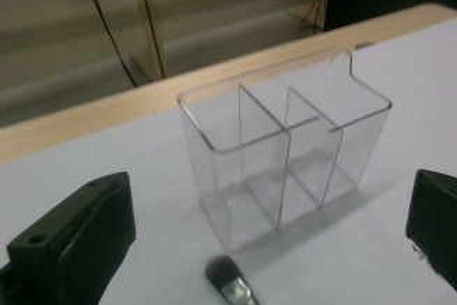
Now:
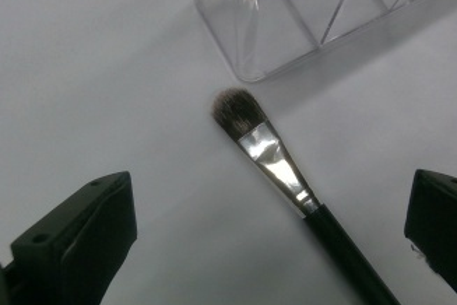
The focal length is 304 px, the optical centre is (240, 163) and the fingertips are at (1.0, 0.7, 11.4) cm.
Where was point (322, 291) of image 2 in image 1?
out of view
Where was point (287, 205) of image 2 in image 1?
out of view
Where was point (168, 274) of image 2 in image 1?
out of view
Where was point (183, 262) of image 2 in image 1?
out of view
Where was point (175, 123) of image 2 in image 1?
[177, 279]
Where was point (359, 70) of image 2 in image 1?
[306, 242]
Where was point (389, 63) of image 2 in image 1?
[326, 237]
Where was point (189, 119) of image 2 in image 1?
[188, 276]
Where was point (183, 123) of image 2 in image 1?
[183, 279]
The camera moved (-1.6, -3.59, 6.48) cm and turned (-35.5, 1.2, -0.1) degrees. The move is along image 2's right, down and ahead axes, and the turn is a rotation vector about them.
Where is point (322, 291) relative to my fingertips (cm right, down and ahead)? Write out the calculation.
In image 1: out of view, so can't triangulate
Depth by eye ≈ 13.6 cm
Right of the camera = (x - centre x) × depth / focal length = (322 - 240) × 13.6 / 304 = 3.7 cm
Down from the camera = (y - centre y) × depth / focal length = (291 - 163) × 13.6 / 304 = 5.7 cm
Offset = (right, down, depth) - fingertips = (3.7, 5.7, 13.6) - (1.0, 0.7, 11.4) = (2.7, 5.0, 2.2) cm
Between the fingers? no
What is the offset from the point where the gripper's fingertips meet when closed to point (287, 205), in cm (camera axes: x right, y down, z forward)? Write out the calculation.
In image 1: out of view, so can't triangulate
Depth by eye ≈ 14.2 cm
Right of the camera = (x - centre x) × depth / focal length = (287 - 240) × 14.2 / 304 = 2.2 cm
Down from the camera = (y - centre y) × depth / focal length = (205 - 163) × 14.2 / 304 = 2.0 cm
Offset = (right, down, depth) - fingertips = (2.2, 2.0, 14.2) - (1.0, 0.7, 11.4) = (1.2, 1.3, 2.8) cm
Between the fingers? no
